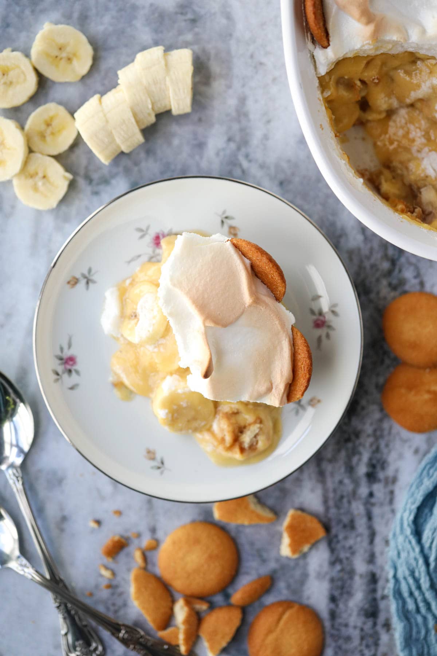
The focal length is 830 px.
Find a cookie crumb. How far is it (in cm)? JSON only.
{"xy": [243, 511], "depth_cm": 43.6}
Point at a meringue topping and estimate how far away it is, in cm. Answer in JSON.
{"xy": [226, 323], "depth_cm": 36.4}
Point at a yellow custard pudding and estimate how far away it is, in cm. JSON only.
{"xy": [204, 347], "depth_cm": 36.5}
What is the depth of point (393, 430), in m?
0.43
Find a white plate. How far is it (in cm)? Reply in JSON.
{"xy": [136, 418], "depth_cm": 42.3}
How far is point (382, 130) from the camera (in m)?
0.38
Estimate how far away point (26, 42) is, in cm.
42.1
